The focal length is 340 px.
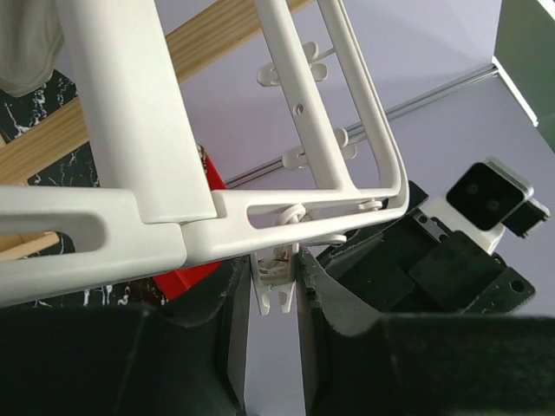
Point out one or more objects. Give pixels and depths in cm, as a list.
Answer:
- small white clip (277, 276): 13.7 cm

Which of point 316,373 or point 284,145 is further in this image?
point 284,145

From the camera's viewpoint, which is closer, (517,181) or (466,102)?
(517,181)

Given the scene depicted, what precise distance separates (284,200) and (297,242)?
0.050ft

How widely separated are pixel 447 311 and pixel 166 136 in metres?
0.209

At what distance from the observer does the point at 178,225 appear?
0.089 metres

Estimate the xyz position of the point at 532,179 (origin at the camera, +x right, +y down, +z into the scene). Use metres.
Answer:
(0.652, -0.081, 0.861)

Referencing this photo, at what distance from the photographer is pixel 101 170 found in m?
0.087

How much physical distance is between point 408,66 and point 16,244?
957 millimetres

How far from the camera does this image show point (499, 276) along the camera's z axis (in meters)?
0.213

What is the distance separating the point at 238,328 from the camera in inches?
3.25

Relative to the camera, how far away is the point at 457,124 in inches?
38.78

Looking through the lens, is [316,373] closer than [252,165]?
Yes

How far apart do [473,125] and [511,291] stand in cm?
91.8

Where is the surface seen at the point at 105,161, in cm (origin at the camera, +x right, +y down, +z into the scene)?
(-4.5, -1.3, 8.7)

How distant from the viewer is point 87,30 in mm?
90

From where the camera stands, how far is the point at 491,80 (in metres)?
0.985

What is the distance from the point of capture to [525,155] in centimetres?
88.6
